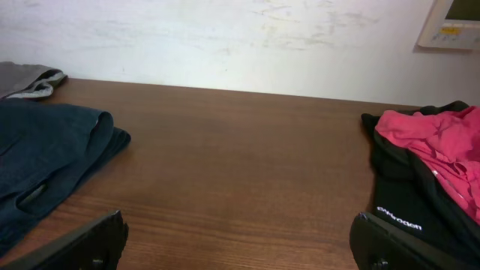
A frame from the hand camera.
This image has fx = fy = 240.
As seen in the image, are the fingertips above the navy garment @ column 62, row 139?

No.

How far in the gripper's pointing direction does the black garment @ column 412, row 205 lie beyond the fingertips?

18.0 cm.

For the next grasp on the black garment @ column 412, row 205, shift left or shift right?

Right.

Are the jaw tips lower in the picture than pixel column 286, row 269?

No.

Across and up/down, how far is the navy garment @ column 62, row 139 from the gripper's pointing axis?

Left: 26.3 cm, down: 8.4 cm.

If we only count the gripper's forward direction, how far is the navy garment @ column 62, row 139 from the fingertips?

25.0 cm.

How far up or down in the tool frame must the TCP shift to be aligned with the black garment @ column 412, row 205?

Down: 14.7 cm.

